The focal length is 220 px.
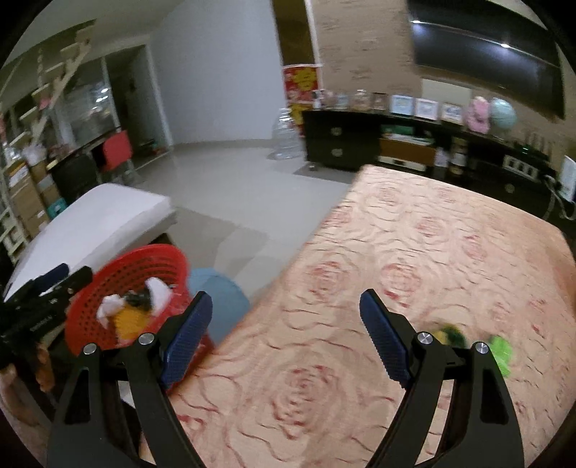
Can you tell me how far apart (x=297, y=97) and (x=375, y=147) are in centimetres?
91.0

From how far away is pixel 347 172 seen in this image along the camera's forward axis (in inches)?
56.84

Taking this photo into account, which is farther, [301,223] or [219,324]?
[301,223]

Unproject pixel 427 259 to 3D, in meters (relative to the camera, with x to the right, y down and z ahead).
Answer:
(0.209, 0.032, 0.279)

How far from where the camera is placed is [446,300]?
0.222 m

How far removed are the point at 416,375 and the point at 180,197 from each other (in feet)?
5.826

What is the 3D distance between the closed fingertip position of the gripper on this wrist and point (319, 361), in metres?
0.118

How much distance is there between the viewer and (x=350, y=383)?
0.174 metres

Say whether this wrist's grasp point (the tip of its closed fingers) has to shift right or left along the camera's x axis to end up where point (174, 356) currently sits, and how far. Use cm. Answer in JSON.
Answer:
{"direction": "left", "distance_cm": 4.3}

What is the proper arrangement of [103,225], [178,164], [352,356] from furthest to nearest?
[178,164] → [103,225] → [352,356]

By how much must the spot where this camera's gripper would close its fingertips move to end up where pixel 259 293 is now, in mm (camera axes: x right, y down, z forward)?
(-96, 163, 647)

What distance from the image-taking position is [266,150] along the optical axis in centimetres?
206.9

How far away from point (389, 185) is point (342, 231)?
0.208 meters

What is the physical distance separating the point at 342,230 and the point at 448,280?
0.186 meters

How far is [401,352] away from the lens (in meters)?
0.066

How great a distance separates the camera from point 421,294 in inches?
9.36

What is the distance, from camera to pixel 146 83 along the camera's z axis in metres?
2.512

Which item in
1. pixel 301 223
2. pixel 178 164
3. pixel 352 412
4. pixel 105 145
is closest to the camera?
pixel 352 412

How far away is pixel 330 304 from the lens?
25.2 centimetres

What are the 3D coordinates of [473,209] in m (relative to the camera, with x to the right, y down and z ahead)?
(0.407, -0.061, 0.354)

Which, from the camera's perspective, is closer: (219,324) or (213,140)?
(219,324)

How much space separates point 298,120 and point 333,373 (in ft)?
6.456

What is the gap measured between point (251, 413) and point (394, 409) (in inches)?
5.33

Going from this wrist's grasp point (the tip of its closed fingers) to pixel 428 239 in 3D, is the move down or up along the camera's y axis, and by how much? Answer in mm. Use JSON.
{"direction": "up", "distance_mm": 33}

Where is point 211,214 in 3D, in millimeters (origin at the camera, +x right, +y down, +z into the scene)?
(-443, -139, 1272)

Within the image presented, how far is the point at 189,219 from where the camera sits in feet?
4.189

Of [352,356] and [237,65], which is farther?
[237,65]
